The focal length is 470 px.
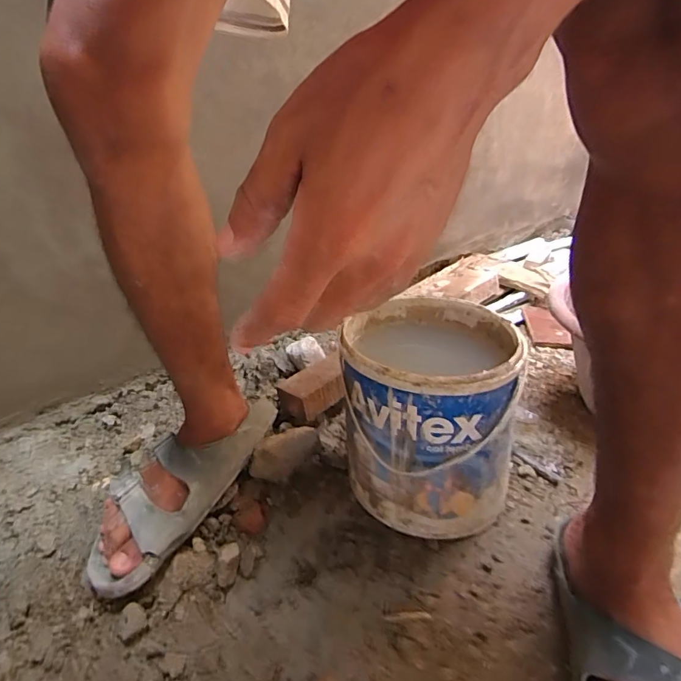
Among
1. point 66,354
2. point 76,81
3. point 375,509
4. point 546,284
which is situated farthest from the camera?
point 546,284

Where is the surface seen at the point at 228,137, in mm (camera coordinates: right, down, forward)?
(-166, -301, 642)

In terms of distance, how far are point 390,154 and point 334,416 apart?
1.813 feet

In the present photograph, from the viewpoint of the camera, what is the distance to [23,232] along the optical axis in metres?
0.517

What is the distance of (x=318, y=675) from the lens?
16.53 inches

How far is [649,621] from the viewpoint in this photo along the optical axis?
374 millimetres

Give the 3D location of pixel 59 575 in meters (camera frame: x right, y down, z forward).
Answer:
(-0.290, 0.238, 0.476)

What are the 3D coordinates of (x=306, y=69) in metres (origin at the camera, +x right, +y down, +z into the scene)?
(-0.054, -0.416, 0.666)

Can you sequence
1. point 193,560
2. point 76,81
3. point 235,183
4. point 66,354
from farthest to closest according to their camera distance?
point 235,183
point 66,354
point 193,560
point 76,81

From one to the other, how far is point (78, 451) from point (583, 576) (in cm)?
58.7

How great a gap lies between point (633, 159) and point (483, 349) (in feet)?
1.004

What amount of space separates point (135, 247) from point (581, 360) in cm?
54.1

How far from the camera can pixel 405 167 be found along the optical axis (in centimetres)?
16.0

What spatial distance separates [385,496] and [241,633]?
0.586ft

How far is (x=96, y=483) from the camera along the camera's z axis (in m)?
0.584

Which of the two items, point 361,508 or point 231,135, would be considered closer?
point 361,508

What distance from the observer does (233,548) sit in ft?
1.592

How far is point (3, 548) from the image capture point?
1.659ft

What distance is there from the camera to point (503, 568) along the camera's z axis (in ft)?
1.615

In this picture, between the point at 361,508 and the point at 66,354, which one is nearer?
the point at 361,508

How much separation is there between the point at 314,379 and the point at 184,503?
237 millimetres

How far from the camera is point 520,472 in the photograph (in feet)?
1.900

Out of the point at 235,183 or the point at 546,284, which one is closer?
the point at 235,183
